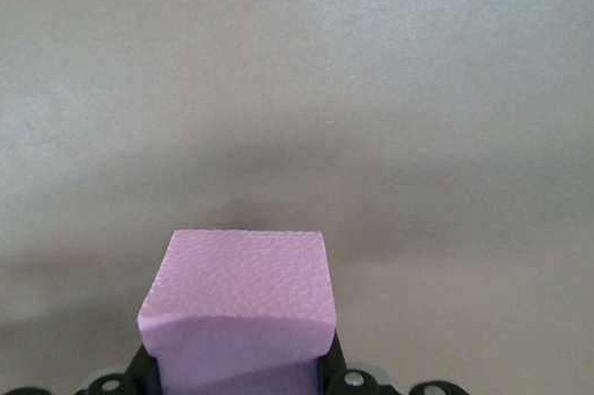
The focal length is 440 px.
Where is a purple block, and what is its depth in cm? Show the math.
Location: (239, 319)
Opposite edges: (143, 340), (331, 340)
Apparent size = 331 − 143 = 188 px
Actual size ≈ 5.3 cm
Distance = focal length × actual size ÷ apparent size = 440 × 5.3 ÷ 188 = 12.4 cm
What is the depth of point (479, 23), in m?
0.238
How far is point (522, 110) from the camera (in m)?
0.245
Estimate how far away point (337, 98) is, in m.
0.259
